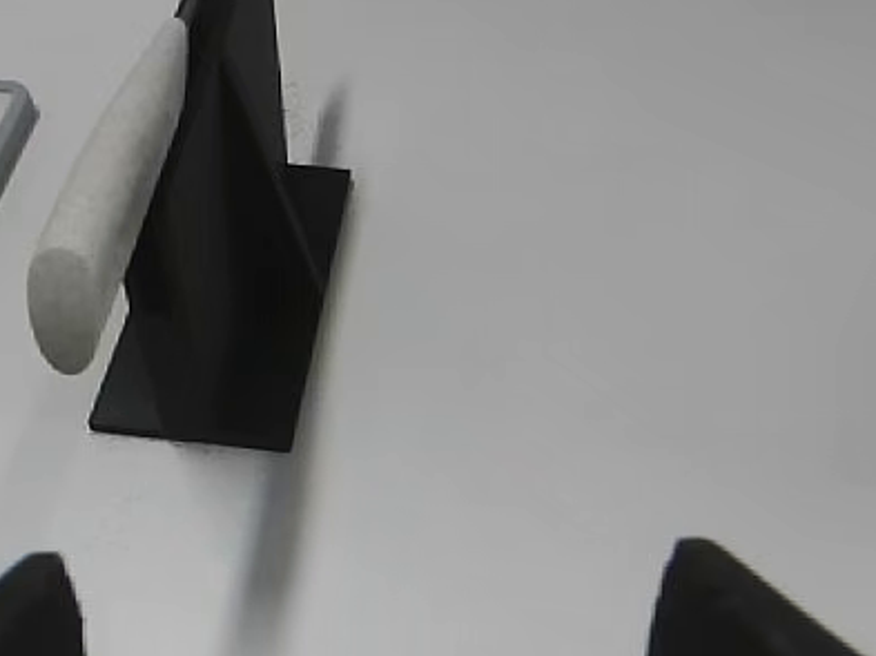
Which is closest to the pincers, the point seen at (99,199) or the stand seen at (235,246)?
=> the point seen at (99,199)
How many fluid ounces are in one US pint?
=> 16 fluid ounces
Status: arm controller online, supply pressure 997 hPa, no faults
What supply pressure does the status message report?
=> 997 hPa
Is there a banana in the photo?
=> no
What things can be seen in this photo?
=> a black stand, a pale rounded bar, part of a grey object, dark gripper tips, a pale surface
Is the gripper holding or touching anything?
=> No, nothing is visible between the gripper's fingers.
